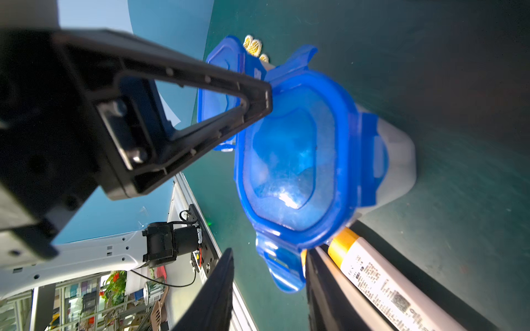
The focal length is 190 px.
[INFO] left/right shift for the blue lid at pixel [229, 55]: 1.2 inches left
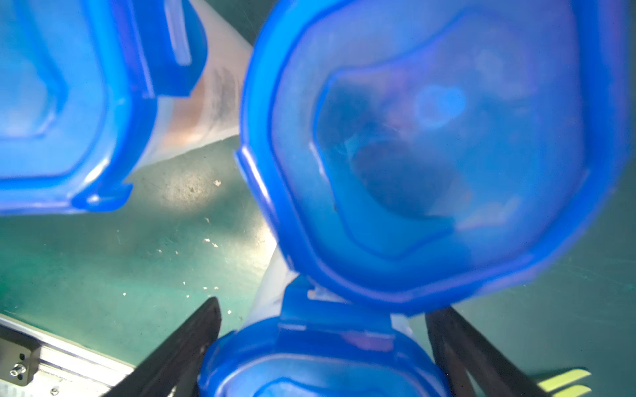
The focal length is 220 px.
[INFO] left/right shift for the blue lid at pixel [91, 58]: 2.2 inches left
